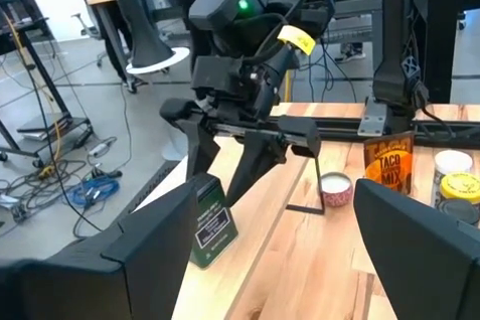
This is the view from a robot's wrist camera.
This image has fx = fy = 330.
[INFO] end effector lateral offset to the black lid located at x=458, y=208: right 23.7 cm
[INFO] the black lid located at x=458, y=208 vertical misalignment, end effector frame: down 15.0 cm
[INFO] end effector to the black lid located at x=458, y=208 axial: 23.8 cm
